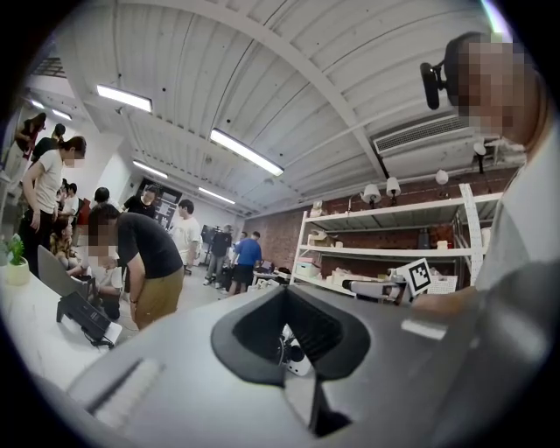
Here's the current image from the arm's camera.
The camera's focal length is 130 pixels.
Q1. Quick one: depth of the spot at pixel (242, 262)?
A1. It's 2.55 metres away.

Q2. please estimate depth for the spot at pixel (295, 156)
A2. Close to 2.14 metres.

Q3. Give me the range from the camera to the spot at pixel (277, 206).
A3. That's 4.15 metres.

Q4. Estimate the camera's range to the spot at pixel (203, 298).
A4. 2.13 metres from the camera.

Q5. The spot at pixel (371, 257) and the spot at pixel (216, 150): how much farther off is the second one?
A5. 0.60 metres, approximately.

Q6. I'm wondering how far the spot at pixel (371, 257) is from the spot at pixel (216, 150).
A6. 3.17 metres

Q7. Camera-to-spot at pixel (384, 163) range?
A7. Looks like 1.39 metres.

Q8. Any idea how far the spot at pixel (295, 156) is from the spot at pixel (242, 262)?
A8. Approximately 2.24 metres.

